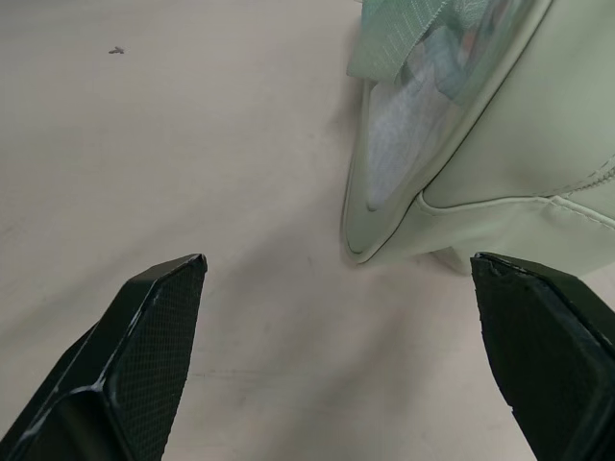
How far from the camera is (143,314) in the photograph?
0.066 m

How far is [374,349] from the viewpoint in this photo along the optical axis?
155 millimetres

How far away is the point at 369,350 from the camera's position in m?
0.154

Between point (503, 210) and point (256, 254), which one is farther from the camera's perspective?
point (256, 254)

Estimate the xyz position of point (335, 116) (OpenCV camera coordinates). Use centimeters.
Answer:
(2.2, -7.4, 24.8)

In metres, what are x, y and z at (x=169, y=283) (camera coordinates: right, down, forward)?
(-0.027, 0.011, 0.078)

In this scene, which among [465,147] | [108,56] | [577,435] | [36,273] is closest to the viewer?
[577,435]

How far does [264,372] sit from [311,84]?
0.194 meters

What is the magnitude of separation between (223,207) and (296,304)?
2.53 inches

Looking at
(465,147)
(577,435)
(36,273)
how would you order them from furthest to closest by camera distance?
(36,273), (465,147), (577,435)

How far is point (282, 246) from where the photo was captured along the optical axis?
0.183 metres

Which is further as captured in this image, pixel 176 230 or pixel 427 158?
pixel 176 230

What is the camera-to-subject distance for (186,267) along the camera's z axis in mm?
89

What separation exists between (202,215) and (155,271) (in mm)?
107

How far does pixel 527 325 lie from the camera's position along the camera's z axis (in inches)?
2.94

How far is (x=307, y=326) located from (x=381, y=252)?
47 mm

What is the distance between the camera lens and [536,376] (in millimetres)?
71

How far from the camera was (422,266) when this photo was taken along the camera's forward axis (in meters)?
0.181

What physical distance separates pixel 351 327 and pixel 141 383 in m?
0.109

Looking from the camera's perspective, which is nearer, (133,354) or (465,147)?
(133,354)

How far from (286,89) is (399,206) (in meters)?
0.165

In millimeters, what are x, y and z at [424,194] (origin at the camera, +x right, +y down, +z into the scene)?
(35, -10, 110)

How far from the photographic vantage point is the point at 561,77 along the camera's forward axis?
0.287 feet
